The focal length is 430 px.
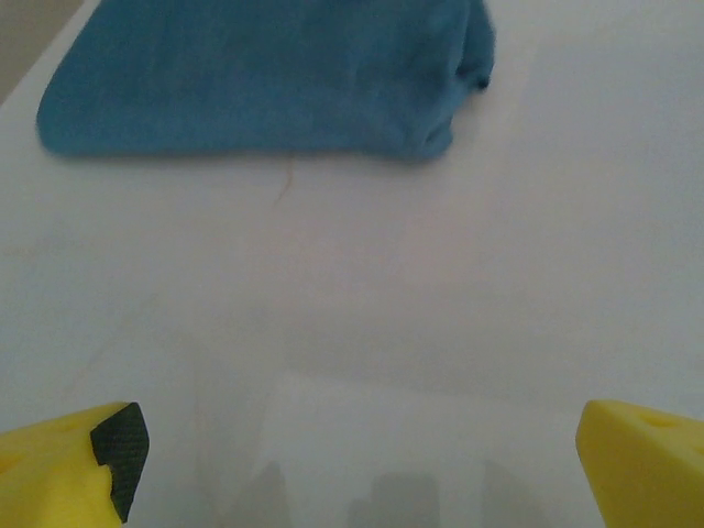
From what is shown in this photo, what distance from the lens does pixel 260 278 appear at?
17.6 centimetres

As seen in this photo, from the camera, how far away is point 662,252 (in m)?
0.168

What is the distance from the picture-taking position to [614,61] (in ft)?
0.735

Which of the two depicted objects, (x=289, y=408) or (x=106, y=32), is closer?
(x=289, y=408)

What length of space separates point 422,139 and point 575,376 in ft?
0.354

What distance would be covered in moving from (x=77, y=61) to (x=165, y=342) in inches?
6.13

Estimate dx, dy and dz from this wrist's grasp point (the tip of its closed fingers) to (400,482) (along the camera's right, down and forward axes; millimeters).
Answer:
(14, 34, 42)

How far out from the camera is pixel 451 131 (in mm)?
208

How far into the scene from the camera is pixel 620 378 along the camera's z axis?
146mm

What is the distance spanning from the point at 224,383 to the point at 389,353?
6.1cm

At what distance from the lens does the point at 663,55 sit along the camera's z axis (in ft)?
0.733

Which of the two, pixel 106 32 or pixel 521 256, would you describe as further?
pixel 106 32

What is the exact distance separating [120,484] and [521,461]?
11.3cm

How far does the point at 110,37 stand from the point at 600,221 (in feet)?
0.824

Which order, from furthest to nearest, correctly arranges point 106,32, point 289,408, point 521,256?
1. point 106,32
2. point 521,256
3. point 289,408

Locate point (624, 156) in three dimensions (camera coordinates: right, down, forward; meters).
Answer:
(0.122, -0.048, 0.192)

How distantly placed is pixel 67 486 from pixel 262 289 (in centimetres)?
10.6

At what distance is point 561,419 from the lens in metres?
0.141

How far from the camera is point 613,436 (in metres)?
0.082

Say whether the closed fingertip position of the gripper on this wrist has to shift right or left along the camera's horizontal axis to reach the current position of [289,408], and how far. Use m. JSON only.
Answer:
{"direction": "left", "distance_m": 0.023}

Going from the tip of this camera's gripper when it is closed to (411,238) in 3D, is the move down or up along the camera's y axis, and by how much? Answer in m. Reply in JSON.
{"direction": "up", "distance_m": 0.045}

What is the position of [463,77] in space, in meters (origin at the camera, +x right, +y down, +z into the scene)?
(0.050, -0.084, 0.194)

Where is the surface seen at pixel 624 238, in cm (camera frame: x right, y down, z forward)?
(10.9, -1.0, 17.2)

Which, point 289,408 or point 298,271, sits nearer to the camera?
point 289,408

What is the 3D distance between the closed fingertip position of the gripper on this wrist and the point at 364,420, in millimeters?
55

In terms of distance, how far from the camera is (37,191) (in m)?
0.209

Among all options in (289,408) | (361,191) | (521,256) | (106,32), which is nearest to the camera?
(289,408)
